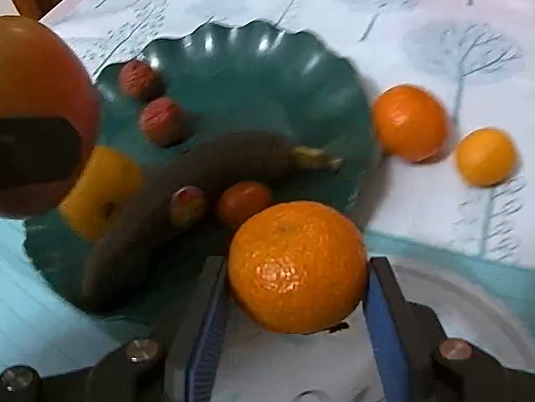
(1) The orange mandarin stays put while the dark banana is moved to it. Is that move closer to the camera or farther from the camera?
A. closer
B. farther
Solution: A.
(2) Using the orange mandarin as the baseline, is the plate at (295, 68) farther from the camera or closer to it?
A. farther
B. closer
Solution: A.
(3) In terms of width, is the orange mandarin smaller than 70 mm?
A. No
B. Yes
Solution: B.
(4) If the dark banana stays put, which way does the plate at (295, 68) go to reach it, right or left?
A. left
B. right
Solution: A.
(5) Taking the orange mandarin as the fixed target, in which direction, right or left, must the dark banana travel within the frame?
A. right
B. left
Solution: A.
